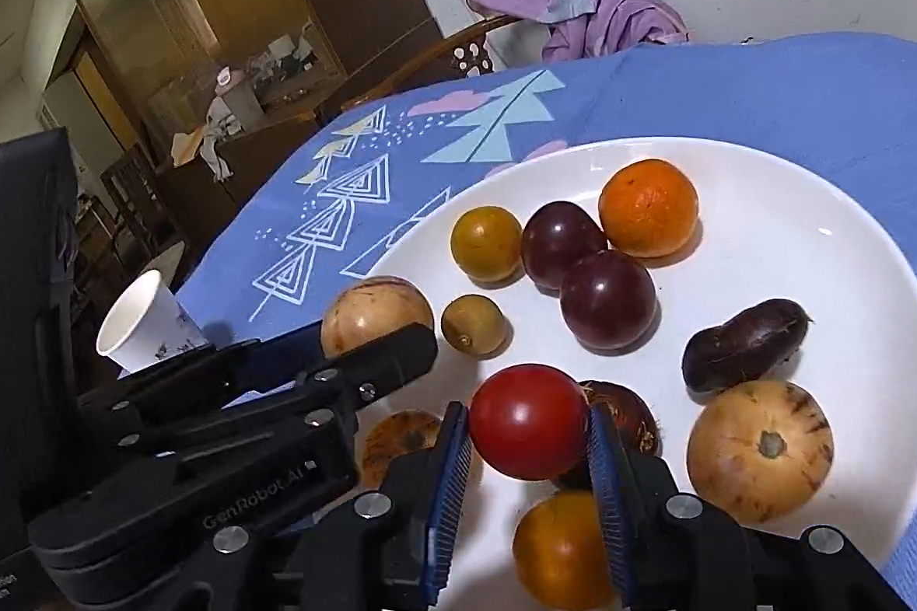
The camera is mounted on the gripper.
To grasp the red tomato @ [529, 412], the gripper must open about 1.1 inches.
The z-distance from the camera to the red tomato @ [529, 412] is 4.3 inches.
